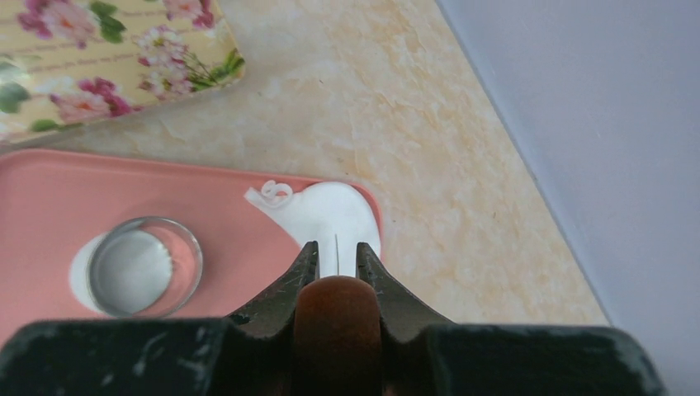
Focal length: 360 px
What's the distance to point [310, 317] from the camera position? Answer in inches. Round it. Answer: 3 in.
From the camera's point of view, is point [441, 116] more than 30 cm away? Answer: Yes.
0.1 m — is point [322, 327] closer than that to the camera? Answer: Yes.
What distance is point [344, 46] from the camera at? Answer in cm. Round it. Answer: 40 cm.
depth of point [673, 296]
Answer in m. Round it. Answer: 0.48 m.
